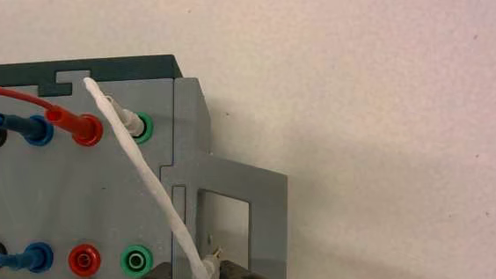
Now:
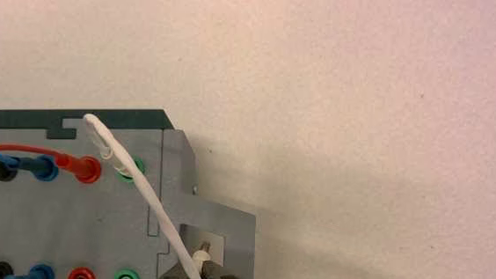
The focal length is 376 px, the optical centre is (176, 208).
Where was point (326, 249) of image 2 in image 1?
[362, 220]
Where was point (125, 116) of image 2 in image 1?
[129, 66]
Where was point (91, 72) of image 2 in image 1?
[91, 31]
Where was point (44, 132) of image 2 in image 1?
[35, 89]
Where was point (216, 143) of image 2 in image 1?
[233, 104]
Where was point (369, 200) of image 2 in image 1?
[411, 162]
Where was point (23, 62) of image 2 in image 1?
[15, 23]
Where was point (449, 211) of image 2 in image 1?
out of view
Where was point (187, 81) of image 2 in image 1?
[199, 35]
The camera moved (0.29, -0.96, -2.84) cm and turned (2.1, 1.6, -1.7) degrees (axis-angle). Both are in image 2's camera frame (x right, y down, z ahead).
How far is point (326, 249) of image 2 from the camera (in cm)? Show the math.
Same point in image 1: (362, 220)
Lens distortion: small
With the camera's turn undone = (362, 220) rotated by (-2.1, -1.6, 1.7) degrees = (349, 239)
Disparity in x = 349 − 326 = 23 px
Pixels from centre = 349 − 176 = 173 px
Depth = (focal length × move right − pixels from centre × move ahead) / disparity = (376 × 0.29 − 173 × (-2.84)) / 23 = (109.04 − (-491.32)) / 23 = 600.36 / 23 = 26.1 cm
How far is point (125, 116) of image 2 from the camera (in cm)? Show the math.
Same point in image 1: (129, 66)
Lens distortion: small
With the camera's turn undone = (129, 66) rotated by (-2.1, -1.6, 1.7) degrees = (123, 80)
Disparity in y = 80 − 116 = -36 px
Pixels from centre = 80 − 208 = -128 px
Depth = (focal length × move down − pixels from centre × move ahead) / disparity = (376 × (-0.96) − (-128) × (-2.84)) / (-36) = (-360.96 − 363.52) / (-36) = -724.48 / (-36) = 20.1 cm
